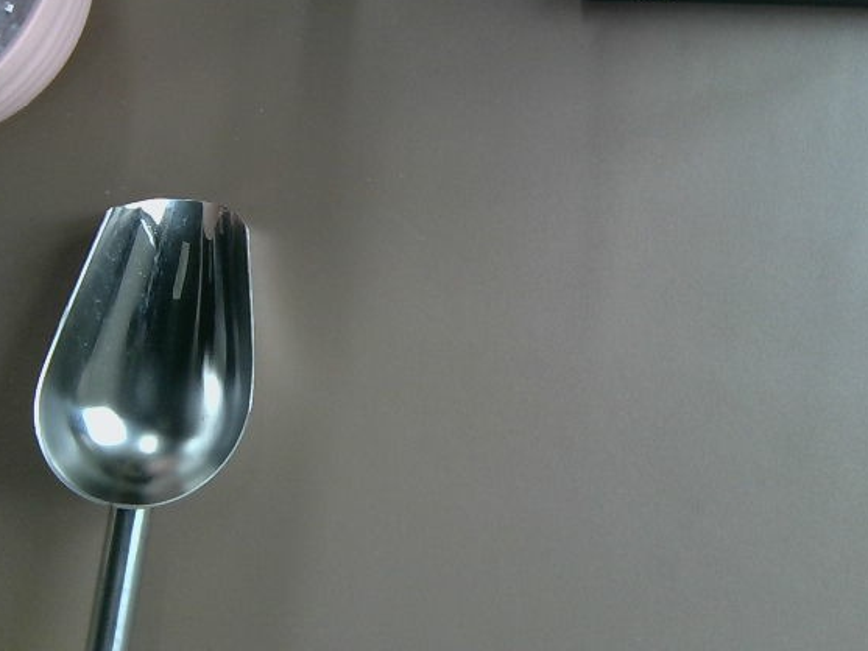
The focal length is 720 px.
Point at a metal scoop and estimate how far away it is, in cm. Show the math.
Pixel: (147, 371)
Edges: (38, 382), (230, 457)
Span in pixels = √((230 - 38)² + (457 - 382)²) = 206 px
True span ≈ 9.4 cm
Distance = focal length × true span / span in pixels = 720 × 9.4 / 206 = 32.9 cm
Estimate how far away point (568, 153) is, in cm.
37.1
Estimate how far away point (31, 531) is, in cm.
36.2
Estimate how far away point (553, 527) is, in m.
0.361
